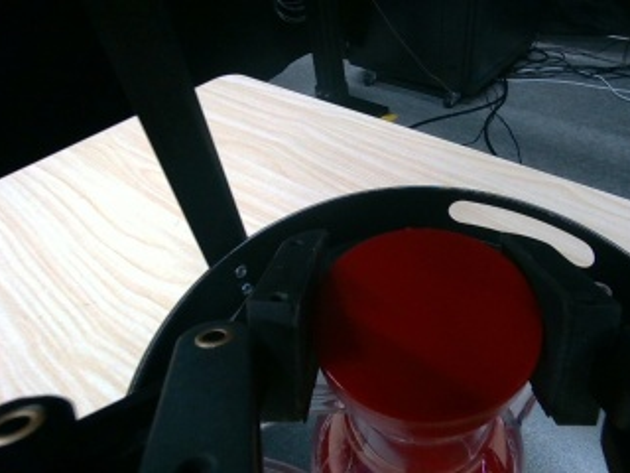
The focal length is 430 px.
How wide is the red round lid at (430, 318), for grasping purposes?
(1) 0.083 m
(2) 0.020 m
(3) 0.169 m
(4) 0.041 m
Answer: 4
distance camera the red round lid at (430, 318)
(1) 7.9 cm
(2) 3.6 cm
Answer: 1
